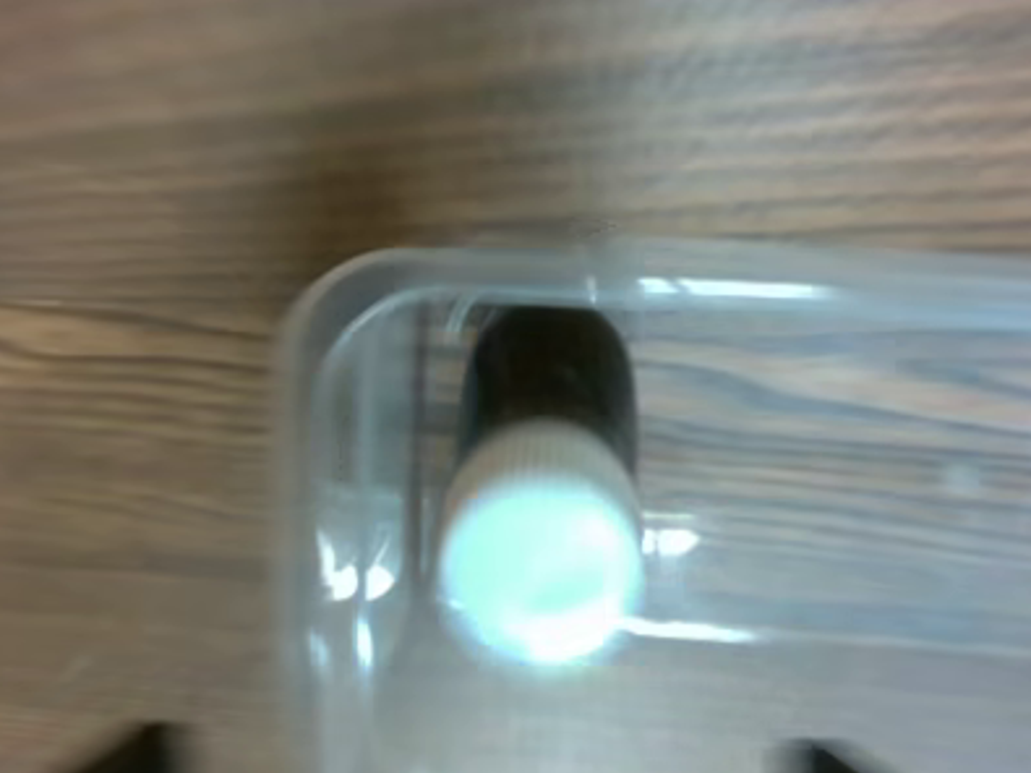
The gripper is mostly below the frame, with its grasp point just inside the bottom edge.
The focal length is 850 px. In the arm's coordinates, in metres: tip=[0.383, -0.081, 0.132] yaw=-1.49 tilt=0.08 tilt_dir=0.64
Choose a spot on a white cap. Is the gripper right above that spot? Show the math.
White cap: pixel (538, 544)
Where the gripper would land: (483, 639)
Error right in the picture ≈ 0.007 m
Error up in the picture ≈ 0.015 m
Picture right, in the arm's axes = (cos(yaw), sin(yaw)) = (cos(-1.49), sin(-1.49)) = (0.081, -0.997)
Picture up, in the arm's axes = (-sin(yaw), cos(yaw)) = (0.997, 0.081)
Move = error right · picture right + error up · picture up = 0.007 · (0.081, -0.997) + 0.015 · (0.997, 0.081) = (0.016, -0.006) m
New position = tip + move = (0.383, -0.081) + (0.016, -0.006) = (0.399, -0.087) m
Length of the move = √(0.016² + (-0.006)²) = 0.017 m
Lined up (within 0.02 m)? 0.017 < 0.02, so yes
